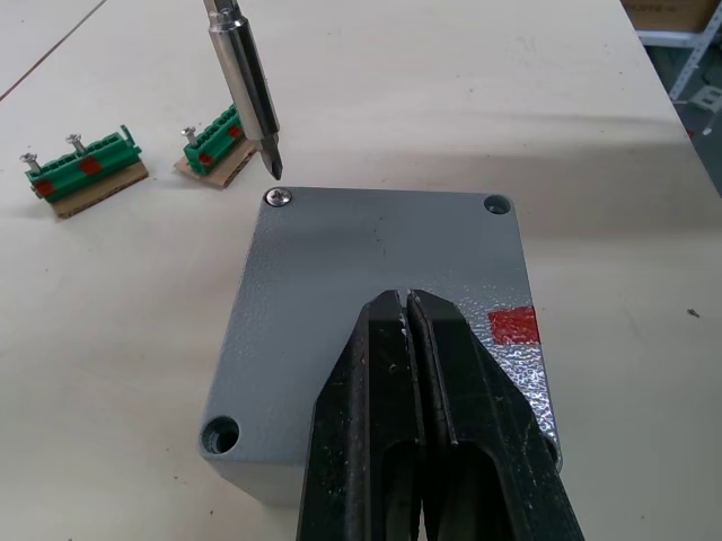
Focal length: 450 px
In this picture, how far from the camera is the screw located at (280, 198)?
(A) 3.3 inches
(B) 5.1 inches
B
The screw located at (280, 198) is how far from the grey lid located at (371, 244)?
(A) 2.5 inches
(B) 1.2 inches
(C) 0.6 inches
B
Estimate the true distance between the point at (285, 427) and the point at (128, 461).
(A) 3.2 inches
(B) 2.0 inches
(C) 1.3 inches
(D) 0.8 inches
A
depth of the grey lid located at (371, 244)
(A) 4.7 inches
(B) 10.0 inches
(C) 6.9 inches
A
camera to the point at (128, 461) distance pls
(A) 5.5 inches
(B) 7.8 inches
A
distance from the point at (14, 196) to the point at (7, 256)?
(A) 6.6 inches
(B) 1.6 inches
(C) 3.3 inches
B
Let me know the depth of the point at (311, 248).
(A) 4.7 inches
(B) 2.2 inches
A
